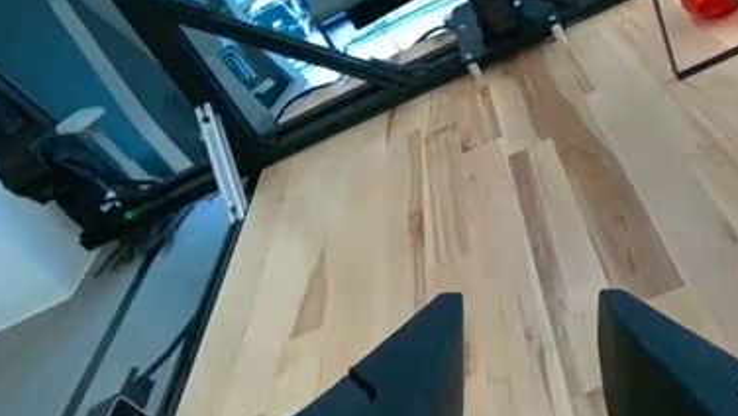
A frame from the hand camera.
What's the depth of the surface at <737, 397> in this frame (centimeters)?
It's roughly 6.2 cm from the lens.
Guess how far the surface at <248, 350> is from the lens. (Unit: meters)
It's 0.562 m away.
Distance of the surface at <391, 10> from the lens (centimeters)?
The depth is 111.0 cm.
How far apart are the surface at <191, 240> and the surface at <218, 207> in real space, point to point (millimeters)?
Somewhere around 60 mm.
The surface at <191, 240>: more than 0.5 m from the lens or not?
yes
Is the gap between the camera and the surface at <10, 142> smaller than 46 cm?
no
